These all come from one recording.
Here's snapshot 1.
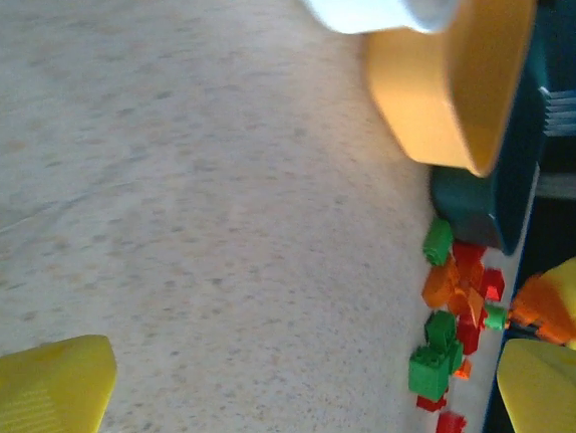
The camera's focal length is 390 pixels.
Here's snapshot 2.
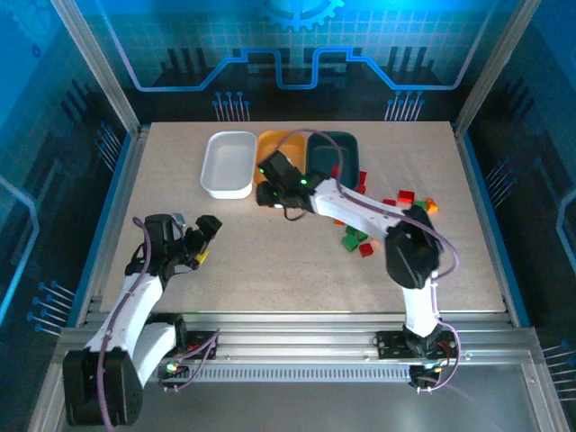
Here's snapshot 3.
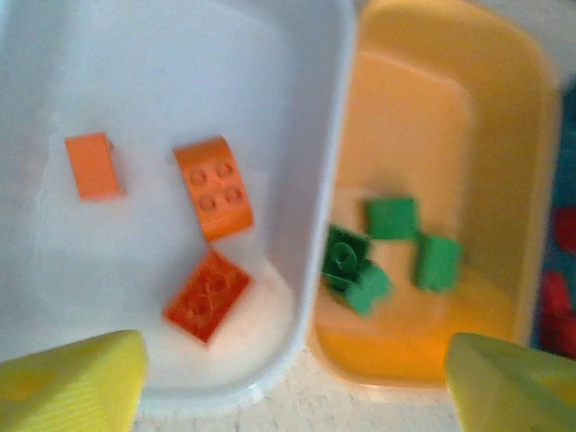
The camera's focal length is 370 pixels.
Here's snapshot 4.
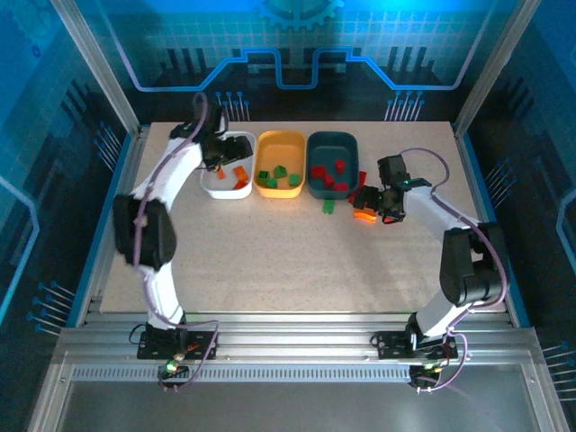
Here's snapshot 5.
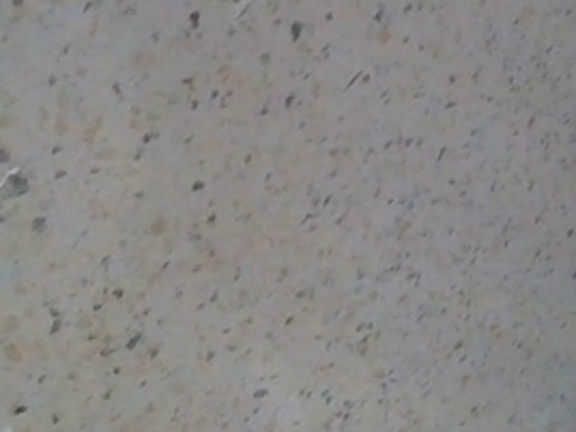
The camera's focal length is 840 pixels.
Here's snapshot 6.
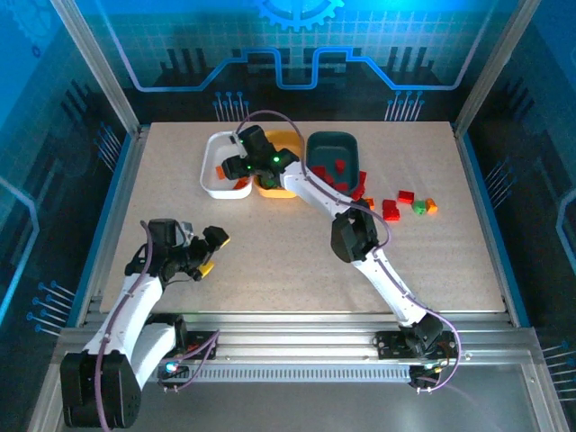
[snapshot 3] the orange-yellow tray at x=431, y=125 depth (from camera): 29.1 centimetres.
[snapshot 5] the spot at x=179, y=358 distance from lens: 19.3 centimetres.
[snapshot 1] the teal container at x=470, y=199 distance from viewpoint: 36.5 centimetres.
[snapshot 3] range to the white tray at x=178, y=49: 22.7 centimetres.
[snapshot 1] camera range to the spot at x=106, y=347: 9.4 centimetres.
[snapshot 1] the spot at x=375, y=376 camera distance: 35.8 centimetres.
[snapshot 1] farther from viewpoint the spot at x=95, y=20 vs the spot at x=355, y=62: The spot at x=355, y=62.
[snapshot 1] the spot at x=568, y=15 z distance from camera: 51.8 centimetres.
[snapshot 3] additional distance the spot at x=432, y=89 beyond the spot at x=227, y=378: 11.0 centimetres.
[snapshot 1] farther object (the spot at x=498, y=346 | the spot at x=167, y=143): The spot at x=498, y=346.
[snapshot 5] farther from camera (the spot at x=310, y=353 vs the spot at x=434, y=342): The spot at x=434, y=342.
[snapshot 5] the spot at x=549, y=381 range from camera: 34.8 centimetres.
